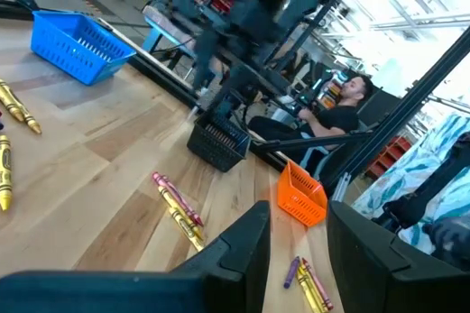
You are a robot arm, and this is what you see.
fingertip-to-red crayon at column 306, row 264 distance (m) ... 0.40
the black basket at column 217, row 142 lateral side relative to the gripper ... left
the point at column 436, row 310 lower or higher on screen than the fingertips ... lower
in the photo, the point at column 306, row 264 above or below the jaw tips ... below
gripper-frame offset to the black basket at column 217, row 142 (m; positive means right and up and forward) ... -0.12, -0.09, 0.41
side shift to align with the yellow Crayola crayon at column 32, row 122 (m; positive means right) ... -0.28
